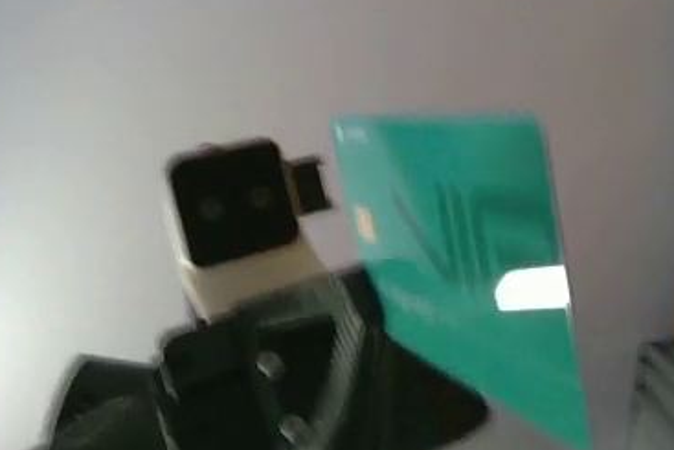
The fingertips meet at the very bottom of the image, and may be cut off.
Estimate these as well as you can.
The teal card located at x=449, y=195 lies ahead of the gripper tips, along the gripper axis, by 4.1cm.
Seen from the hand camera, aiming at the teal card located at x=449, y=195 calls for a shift up.
